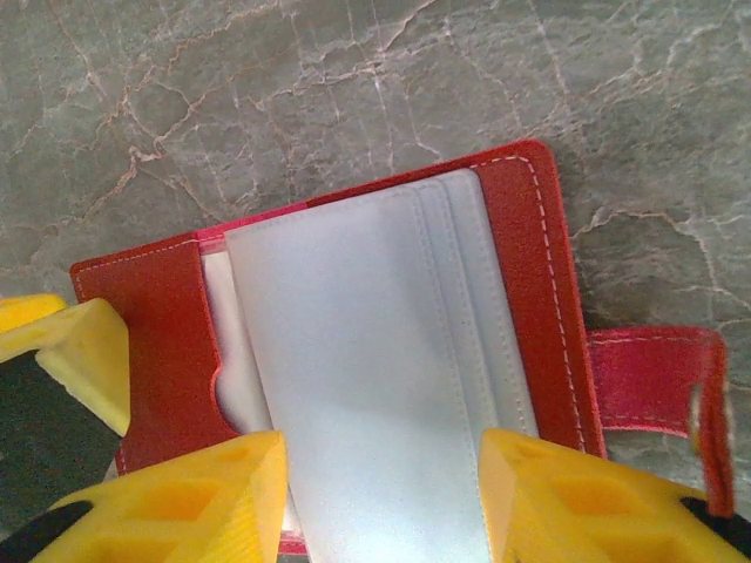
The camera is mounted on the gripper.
If the robot picked up the red card holder located at (153, 282) and set it down at the strap located at (648, 368), would the object move farther from the camera or closer to the camera?
Answer:
closer
quick one: in the image, would the red card holder located at (153, 282) go down or up to get to the strap located at (648, 368)?
Answer:
down
Is the gripper to the right or left of the red card holder located at (153, 282) in the image?
Answer:
right
The red card holder located at (153, 282) stays where it is. Does the strap located at (648, 368) need to be moved left or right to reach it?
Answer:
left
